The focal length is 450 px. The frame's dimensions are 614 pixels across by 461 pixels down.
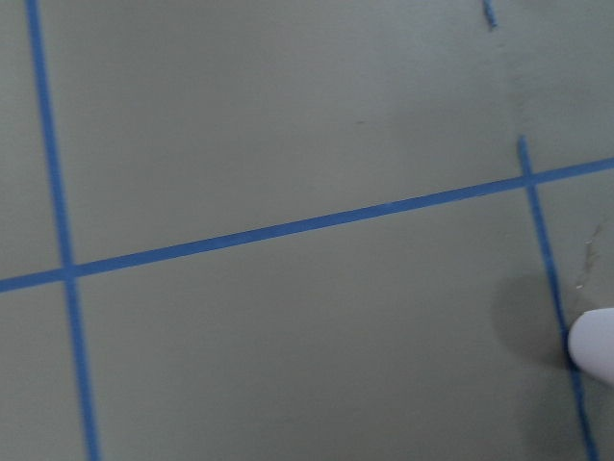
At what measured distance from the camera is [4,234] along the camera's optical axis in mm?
336

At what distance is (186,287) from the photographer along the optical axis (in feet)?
1.15

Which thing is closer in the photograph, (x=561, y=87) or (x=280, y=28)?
(x=280, y=28)

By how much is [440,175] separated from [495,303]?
12.1cm

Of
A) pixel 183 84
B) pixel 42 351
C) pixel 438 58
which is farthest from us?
pixel 438 58

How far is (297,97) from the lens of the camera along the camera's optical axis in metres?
0.38

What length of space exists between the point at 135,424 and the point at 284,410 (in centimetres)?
11.3

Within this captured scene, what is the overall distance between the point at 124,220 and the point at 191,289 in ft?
0.24

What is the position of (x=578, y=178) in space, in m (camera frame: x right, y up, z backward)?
(0.251, 0.048, -0.413)

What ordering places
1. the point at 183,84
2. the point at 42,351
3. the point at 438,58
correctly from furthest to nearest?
the point at 438,58 > the point at 183,84 > the point at 42,351

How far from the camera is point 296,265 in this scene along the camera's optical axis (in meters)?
0.37

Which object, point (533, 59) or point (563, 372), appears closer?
point (563, 372)

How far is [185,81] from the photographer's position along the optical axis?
369 millimetres

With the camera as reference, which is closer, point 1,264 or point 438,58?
point 1,264

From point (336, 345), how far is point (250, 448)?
10.2 centimetres

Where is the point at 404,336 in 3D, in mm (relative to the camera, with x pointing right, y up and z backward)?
(82, -88, -373)

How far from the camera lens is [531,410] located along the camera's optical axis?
383 mm

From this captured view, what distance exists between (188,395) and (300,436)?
0.308 feet

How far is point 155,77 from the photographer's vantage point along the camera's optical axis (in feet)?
1.20

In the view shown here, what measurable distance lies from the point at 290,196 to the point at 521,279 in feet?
0.71

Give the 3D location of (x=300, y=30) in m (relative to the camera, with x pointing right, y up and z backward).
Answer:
(-0.005, 0.174, -0.390)

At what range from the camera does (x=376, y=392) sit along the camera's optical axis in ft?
1.20

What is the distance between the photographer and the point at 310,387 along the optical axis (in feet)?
1.17
